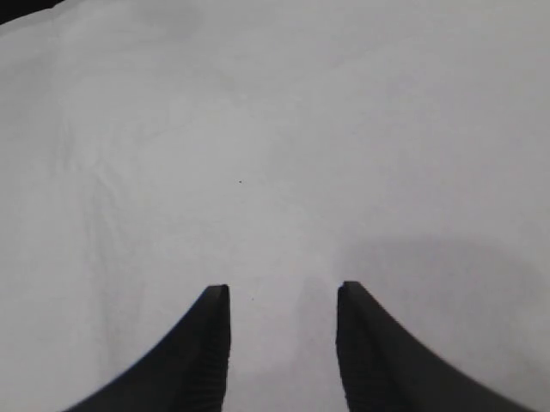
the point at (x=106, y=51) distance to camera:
396 mm
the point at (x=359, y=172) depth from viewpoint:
259 mm
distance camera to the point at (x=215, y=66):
355 mm
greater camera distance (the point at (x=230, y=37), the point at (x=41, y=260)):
the point at (x=230, y=37)
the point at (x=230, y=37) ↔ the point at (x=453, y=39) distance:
185 mm
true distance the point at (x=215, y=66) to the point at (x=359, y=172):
168 mm
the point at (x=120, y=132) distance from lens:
320 mm
